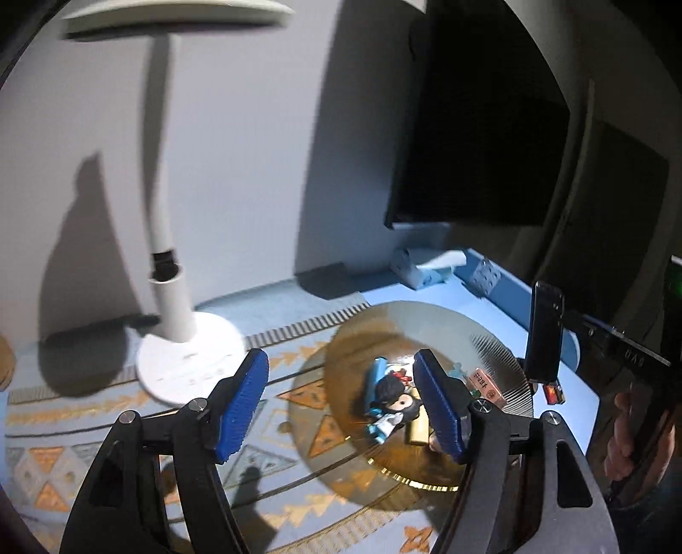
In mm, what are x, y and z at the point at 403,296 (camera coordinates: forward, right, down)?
(511, 131, 25)

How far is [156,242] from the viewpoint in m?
0.23

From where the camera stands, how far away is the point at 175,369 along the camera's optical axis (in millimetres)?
269

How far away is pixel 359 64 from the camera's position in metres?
0.29

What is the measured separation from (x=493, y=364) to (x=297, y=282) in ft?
1.16

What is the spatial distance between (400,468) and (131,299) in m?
0.43

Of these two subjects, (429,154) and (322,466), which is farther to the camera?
(429,154)

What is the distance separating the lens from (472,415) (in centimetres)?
6.8

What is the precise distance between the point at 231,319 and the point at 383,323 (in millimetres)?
232

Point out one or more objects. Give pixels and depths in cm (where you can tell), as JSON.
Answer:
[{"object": "yellow block", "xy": [420, 428], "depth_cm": 26.3}, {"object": "blue stick", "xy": [375, 375]}, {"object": "patterned mat", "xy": [85, 448]}, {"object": "white desk lamp", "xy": [171, 298], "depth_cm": 26.5}, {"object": "pink box", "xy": [488, 386], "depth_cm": 27.0}, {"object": "ribbed amber glass bowl", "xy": [495, 341]}]

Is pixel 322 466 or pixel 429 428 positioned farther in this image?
pixel 429 428

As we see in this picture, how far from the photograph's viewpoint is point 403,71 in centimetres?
32.4

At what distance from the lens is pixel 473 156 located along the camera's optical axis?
0.37 m

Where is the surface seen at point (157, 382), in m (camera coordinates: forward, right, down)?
(0.247, -0.219, 0.119)

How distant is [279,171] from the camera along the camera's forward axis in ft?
1.11

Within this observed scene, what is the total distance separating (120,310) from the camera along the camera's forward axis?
11.84 inches

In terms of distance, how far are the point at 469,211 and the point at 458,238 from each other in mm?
263
